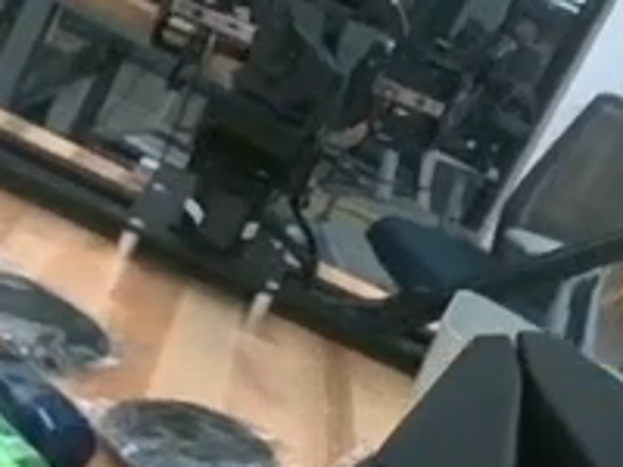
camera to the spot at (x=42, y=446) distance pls 45.0 cm
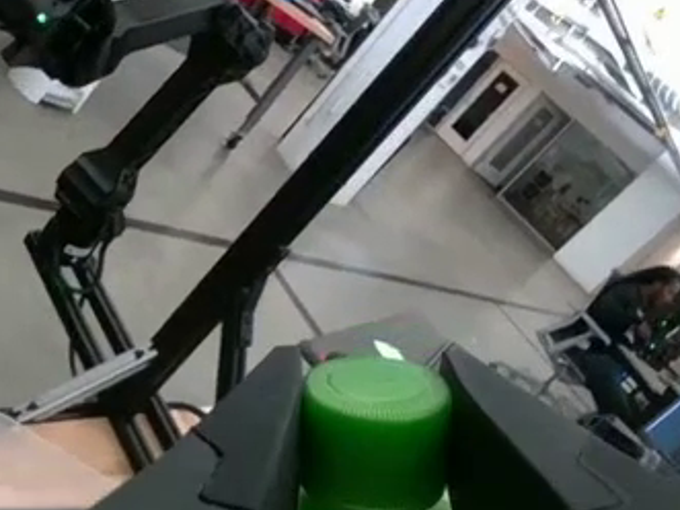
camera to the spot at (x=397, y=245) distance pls 514.6 cm
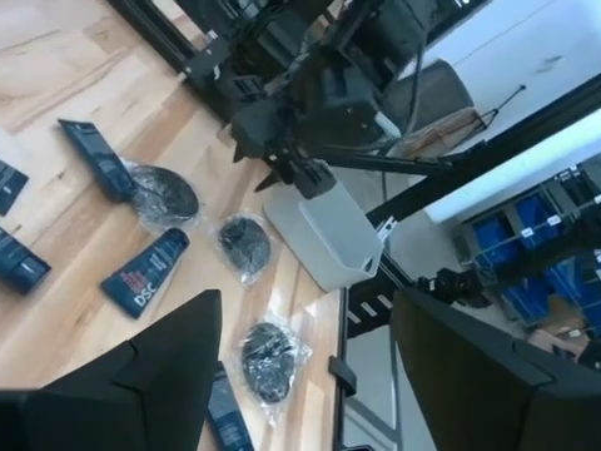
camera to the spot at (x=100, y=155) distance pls 40.0 cm
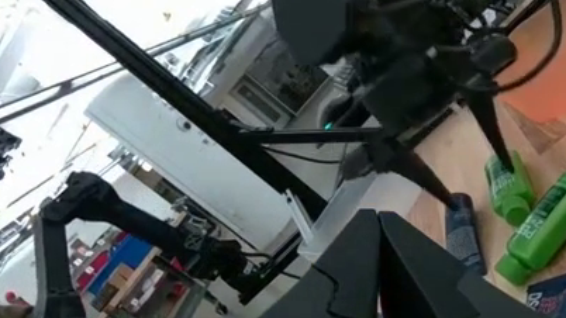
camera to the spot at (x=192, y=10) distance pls 521.0 cm
